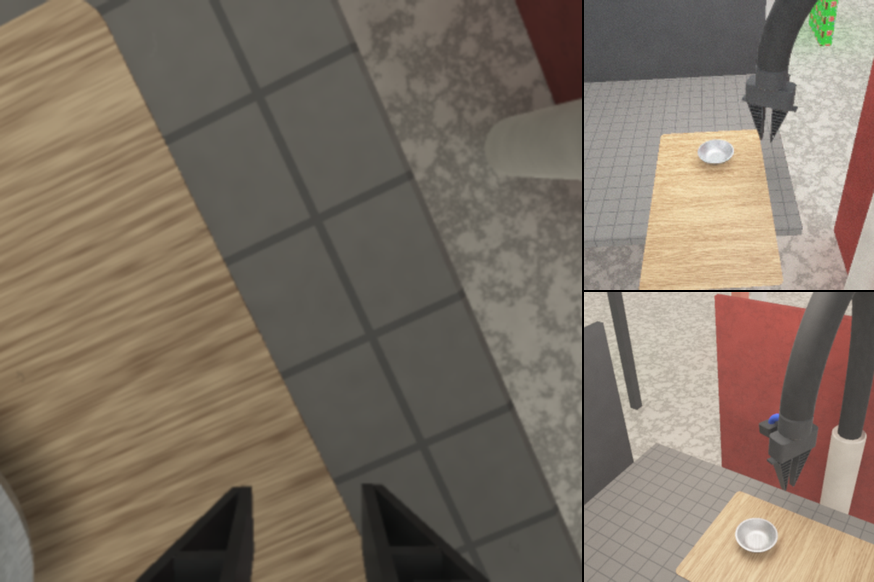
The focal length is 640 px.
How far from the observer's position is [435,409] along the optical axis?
0.178 meters

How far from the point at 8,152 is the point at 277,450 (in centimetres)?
10.7

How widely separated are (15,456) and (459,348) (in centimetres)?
12.9

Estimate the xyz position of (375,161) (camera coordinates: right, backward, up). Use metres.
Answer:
(0.022, -0.166, 0.034)

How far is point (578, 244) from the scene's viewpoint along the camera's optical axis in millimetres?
1008

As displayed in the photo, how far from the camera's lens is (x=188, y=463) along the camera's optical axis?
18.3cm

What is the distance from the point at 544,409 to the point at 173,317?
3.332 feet

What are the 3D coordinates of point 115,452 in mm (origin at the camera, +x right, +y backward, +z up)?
(-49, -183, -45)

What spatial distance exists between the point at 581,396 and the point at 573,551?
0.963 meters

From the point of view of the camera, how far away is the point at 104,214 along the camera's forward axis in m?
0.170

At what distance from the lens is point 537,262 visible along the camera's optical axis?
1016 mm

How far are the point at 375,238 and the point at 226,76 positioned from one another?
2.22 inches

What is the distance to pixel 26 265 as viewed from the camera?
174 millimetres

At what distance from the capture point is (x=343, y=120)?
0.539 ft

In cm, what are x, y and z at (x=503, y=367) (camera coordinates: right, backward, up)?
(35.2, -105.1, -12.7)

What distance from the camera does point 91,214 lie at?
0.170m

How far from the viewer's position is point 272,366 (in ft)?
0.579
